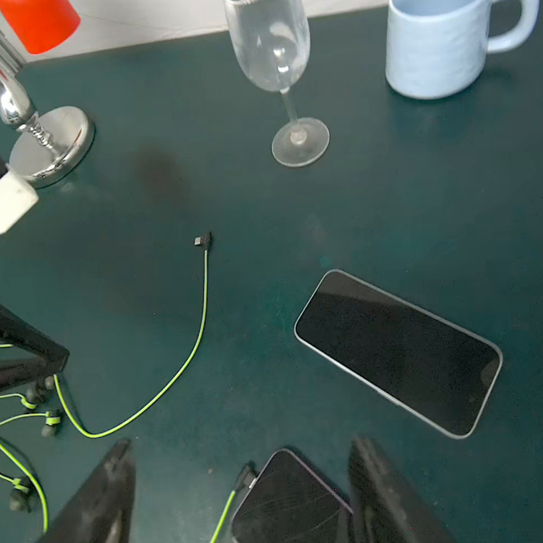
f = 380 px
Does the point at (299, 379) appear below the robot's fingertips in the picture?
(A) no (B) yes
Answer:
A
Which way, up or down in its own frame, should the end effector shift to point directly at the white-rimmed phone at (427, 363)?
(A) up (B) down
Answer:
B
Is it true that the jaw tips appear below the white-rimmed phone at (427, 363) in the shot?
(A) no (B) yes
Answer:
B
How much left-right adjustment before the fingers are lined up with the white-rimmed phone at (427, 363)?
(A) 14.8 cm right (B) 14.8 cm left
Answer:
A
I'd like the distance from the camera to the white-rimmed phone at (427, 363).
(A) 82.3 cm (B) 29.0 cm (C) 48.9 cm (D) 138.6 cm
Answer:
B
